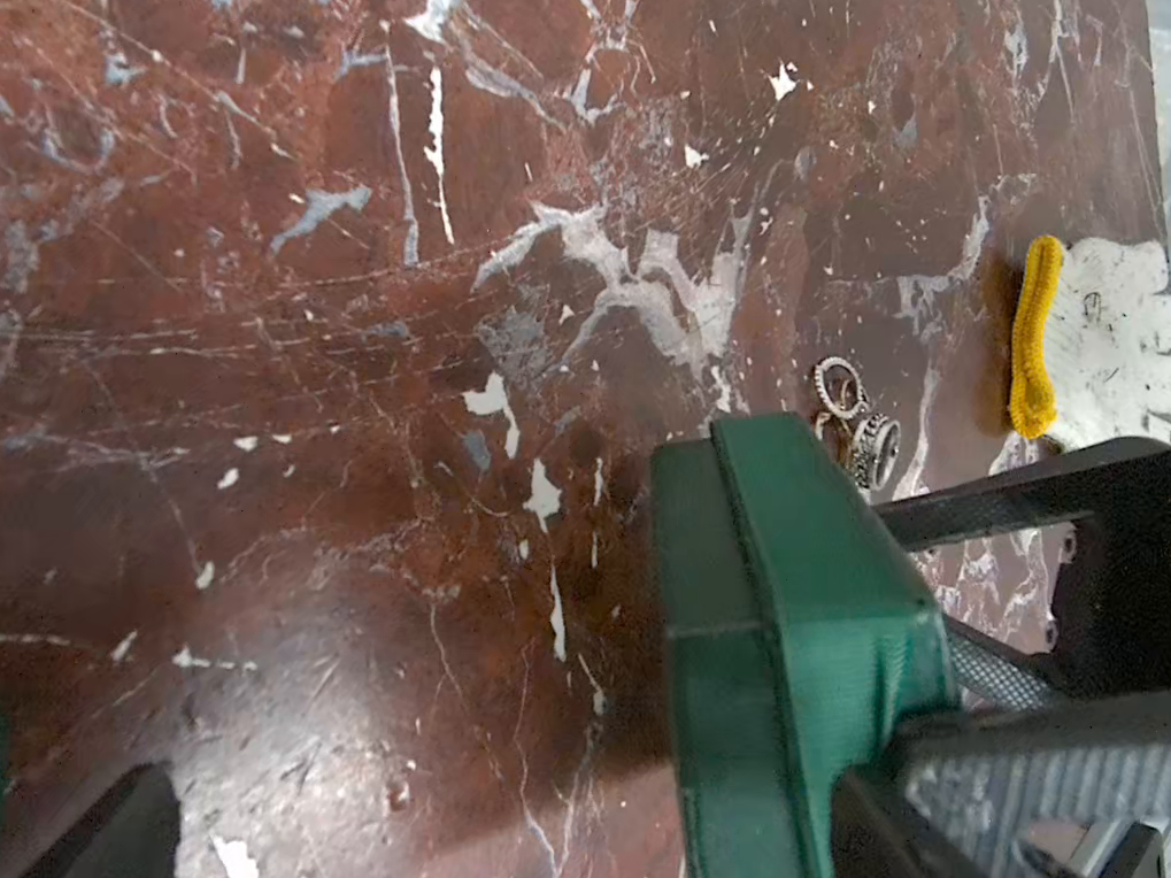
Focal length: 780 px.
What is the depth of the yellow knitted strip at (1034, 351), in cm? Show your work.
Real span ~ 7.9 cm
Edges: (1030, 439), (1041, 236)
Span in pixels = sqrt((1041 - 1030)**2 + (439 - 236)**2) = 203 px
Distance = focal length * real span / span in pixels = 780 * 7.9 / 203 = 30.4 cm
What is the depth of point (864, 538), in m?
0.12
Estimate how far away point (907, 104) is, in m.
0.28
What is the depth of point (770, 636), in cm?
10.5
